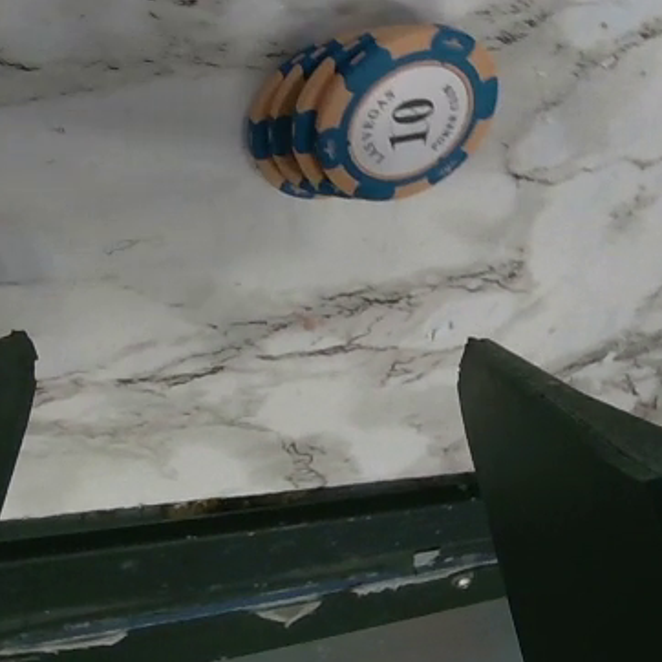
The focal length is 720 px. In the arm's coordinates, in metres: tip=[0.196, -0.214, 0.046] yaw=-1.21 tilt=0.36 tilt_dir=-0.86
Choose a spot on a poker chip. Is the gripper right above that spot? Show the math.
Poker chip: at (373, 114)
Going straight down, the gripper lands at: (199, 247)
Gap right in the image ≈ 0.034 m
Gap up in the image ≈ 0.040 m
Image right, in the arm's axes = (cos(yaw), sin(yaw)) = (cos(-1.21), sin(-1.21)) = (0.353, -0.936)
Image up, in the arm's axes = (-sin(yaw), cos(yaw)) = (0.936, 0.353)
Move = gap right · image right + gap up · image up = 0.034 · (0.353, -0.936) + 0.040 · (0.936, 0.353) = (0.049, -0.018) m
Target = tip + move = (0.196, -0.214) + (0.049, -0.018) = (0.245, -0.232) m
Length of the move = √(0.049² + (-0.018)²) = 0.052 m
Lined up (within 0.02 m)? 0.052 ≥ 0.02, so no
